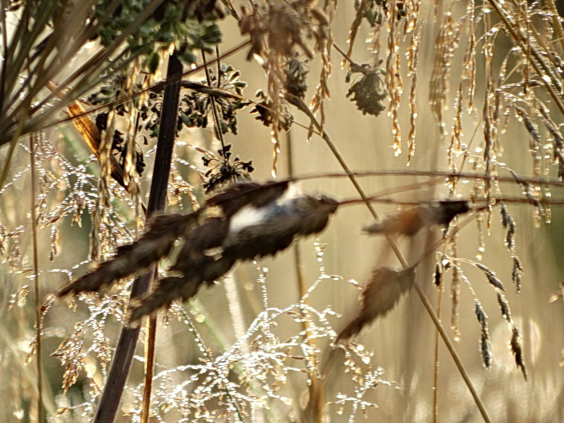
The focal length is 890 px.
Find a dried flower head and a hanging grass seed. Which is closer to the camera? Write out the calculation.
Dried flower head: at (368, 90), depth ≈ 21.9 cm
Hanging grass seed: at (379, 297), depth ≈ 14.6 cm
Compare the depths: 14.6 < 21.9
Closer: hanging grass seed
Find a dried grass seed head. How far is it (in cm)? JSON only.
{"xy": [419, 217], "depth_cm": 15.5}
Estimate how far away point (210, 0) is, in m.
0.159
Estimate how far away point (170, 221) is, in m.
0.157
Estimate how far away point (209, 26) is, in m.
0.177
